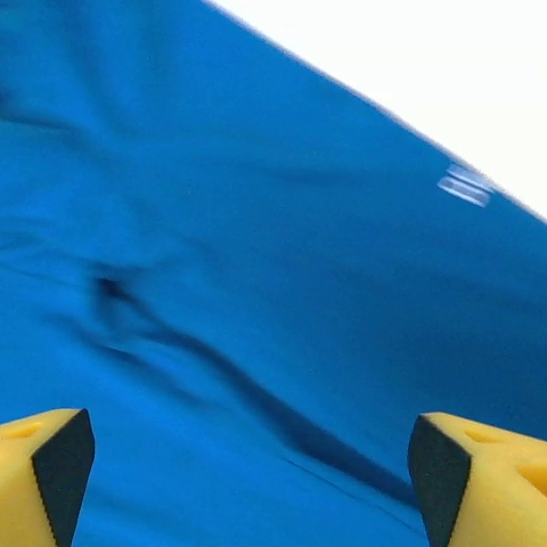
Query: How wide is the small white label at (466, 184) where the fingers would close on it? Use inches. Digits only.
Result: 0.5
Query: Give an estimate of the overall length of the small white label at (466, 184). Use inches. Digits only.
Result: 0.8
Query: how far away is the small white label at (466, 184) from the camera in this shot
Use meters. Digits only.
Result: 0.194
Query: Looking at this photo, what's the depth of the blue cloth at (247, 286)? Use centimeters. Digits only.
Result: 20.4
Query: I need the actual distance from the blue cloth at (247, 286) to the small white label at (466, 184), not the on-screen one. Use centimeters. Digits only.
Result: 10.6
